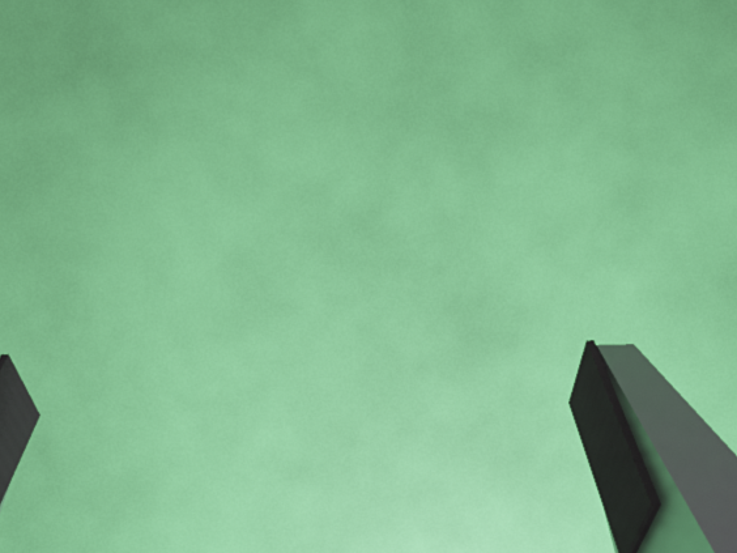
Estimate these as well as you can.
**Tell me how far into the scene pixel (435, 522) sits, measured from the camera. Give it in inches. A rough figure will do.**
10 in or so.

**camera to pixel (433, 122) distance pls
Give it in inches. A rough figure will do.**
About 9 in.

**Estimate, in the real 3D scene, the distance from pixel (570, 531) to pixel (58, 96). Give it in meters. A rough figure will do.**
approx 0.24 m

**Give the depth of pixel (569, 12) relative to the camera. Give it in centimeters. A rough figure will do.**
Its depth is about 24 cm.

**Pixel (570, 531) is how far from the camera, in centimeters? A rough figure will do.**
About 25 cm.

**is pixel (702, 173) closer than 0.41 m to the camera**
Yes.

